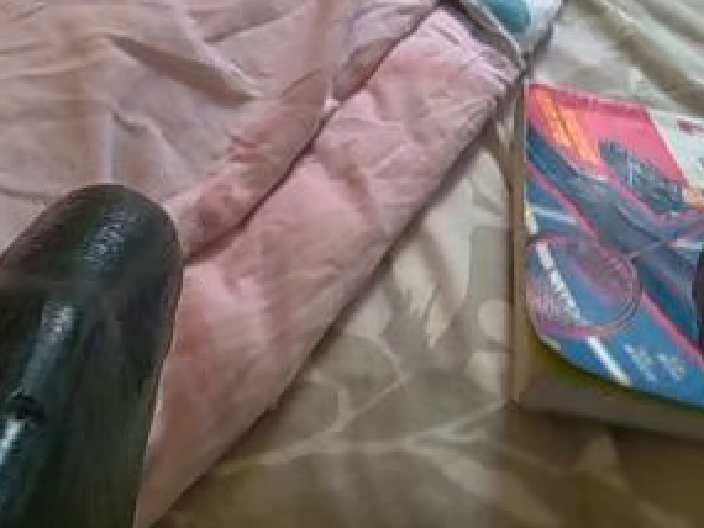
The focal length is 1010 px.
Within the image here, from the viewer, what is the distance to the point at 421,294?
331 mm

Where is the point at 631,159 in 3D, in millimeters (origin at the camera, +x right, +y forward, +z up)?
(107, 383, 41)

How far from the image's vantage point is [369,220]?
33.1 cm

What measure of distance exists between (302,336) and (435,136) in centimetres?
10.1

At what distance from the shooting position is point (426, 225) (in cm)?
35.0

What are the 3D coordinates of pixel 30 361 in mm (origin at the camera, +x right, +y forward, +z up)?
(-22, 68, -7)

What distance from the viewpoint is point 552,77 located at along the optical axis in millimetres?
425

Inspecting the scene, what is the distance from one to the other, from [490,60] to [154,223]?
12.27 inches

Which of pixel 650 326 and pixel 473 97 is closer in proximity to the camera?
pixel 650 326

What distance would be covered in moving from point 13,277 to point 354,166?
262mm

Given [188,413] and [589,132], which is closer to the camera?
[188,413]

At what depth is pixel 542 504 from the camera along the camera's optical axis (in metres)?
0.303

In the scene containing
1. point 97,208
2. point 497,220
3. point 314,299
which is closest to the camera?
point 97,208

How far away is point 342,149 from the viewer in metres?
0.342

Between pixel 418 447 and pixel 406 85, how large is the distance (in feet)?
0.451

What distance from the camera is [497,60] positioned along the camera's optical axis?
39.6 centimetres

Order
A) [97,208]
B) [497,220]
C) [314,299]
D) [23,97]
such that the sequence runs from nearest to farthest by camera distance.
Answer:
[97,208] < [23,97] < [314,299] < [497,220]

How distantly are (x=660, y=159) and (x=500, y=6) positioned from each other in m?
0.093

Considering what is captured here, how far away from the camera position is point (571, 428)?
12.32 inches

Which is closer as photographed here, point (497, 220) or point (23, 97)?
point (23, 97)

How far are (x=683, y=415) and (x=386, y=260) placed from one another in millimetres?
106

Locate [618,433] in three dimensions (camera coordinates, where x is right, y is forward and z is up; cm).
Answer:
(8.3, 31.4, -5.2)

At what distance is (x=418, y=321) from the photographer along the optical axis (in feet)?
1.064
